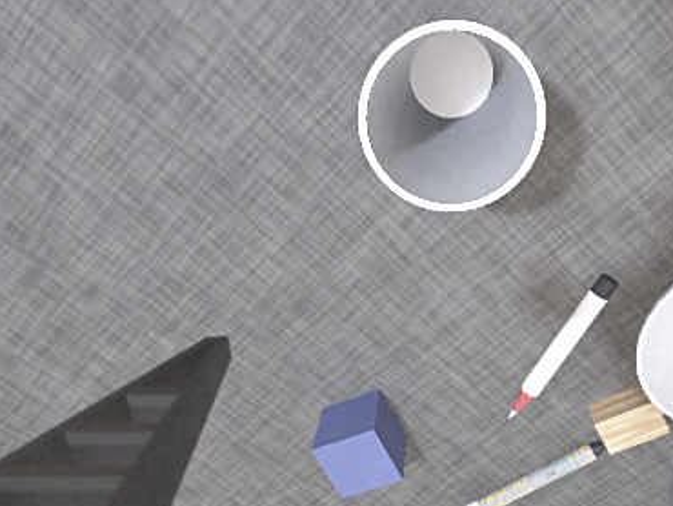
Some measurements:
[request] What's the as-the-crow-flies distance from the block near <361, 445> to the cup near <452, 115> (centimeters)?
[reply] Estimated: 20.5 centimetres.
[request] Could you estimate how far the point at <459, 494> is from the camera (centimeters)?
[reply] About 46.5 centimetres.
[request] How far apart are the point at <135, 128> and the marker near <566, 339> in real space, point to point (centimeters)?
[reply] It's about 27.9 centimetres.
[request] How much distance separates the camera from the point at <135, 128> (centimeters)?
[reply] About 39.2 centimetres from the camera.
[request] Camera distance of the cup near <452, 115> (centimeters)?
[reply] That's 35.5 centimetres.
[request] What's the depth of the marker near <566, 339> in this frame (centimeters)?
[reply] It's about 38.8 centimetres away.
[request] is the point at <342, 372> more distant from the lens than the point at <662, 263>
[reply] yes
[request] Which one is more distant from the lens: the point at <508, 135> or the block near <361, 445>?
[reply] That would be the block near <361, 445>.
